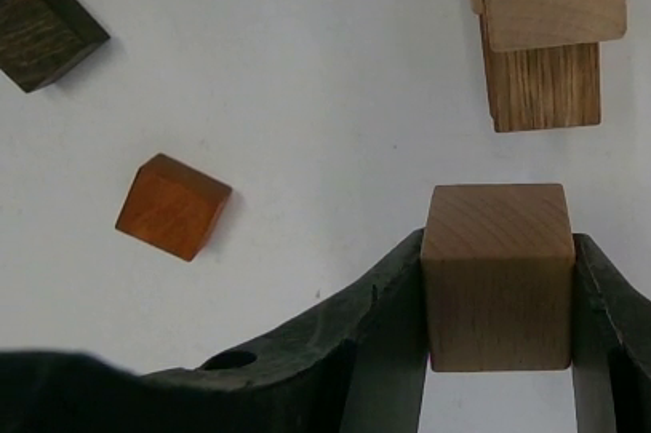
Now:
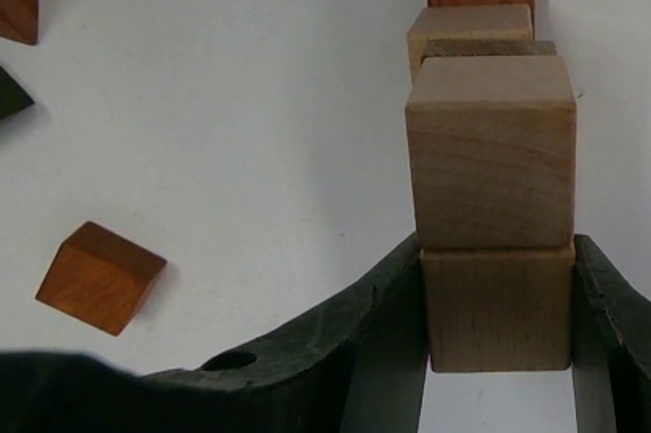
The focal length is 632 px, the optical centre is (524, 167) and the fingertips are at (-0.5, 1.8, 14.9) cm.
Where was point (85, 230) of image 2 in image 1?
[156, 161]
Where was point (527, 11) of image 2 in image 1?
out of view
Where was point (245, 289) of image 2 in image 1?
[305, 213]
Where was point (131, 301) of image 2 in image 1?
[203, 223]
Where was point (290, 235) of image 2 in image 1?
[346, 153]
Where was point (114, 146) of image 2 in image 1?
[182, 74]
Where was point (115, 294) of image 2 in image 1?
[188, 218]
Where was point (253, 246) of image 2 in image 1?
[312, 167]
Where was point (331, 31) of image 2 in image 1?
out of view
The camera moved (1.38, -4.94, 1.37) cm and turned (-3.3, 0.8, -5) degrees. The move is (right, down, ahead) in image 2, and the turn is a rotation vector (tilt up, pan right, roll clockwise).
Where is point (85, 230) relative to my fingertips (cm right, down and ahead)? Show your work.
In image 1: (156, 161)
Lens distortion: small
Without the rotation = (156, 161) rotated by (3.3, -0.8, 5) degrees = (146, 92)
Parallax in y = 92 − 230 = -138 px
Pixels from centre = 92 − 167 = -75 px
Depth = (focal length × move down − pixels from centre × move ahead) / parallax = (632 × (-4.94) − (-75) × 1.37) / (-138) = (-3122.08 − (-102.75)) / (-138) = -3019.33 / (-138) = 21.9 cm
Right of the camera ≈ -15.5 cm
Down from the camera ≈ 2.2 cm
Offset = (right, down, depth) − fingertips = (-15.5, 2.2, 21.9) − (-0.5, 1.8, 14.9) = (-15.0, 0.4, 7.0) cm
Between the fingers? no
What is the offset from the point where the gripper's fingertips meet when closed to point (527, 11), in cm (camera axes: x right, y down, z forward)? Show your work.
In image 1: out of view, so can't triangulate
Depth ≈ 16.4 cm
Right of the camera = (x − centre x) × depth / focal length = (527 − 524) × 16.4 / 632 = 0.1 cm
Down from the camera = (y − centre y) × depth / focal length = (11 − 167) × 16.4 / 632 = -4.0 cm
Offset = (right, down, depth) − fingertips = (0.1, -4.0, 16.4) − (-0.5, 1.8, 14.9) = (0.6, -5.8, 1.5) cm
Between the fingers? no
